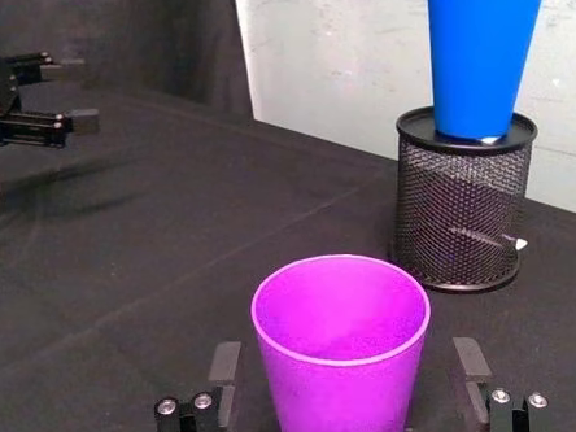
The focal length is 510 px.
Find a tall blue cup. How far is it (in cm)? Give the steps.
Pixel: (481, 26)
Edge pixels: (432, 64), (524, 62)
Apparent span = √((524 − 432)² + (64 − 62)²) = 92 px
Physical span ≈ 4.9 cm
Distance = focal length × physical span ÷ apparent span = 510 × 4.9 ÷ 92 = 27.2 cm
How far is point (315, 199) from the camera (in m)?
0.450
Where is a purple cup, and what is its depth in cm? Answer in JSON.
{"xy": [340, 321], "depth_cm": 22.2}
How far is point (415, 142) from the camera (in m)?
0.296
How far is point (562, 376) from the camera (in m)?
0.254
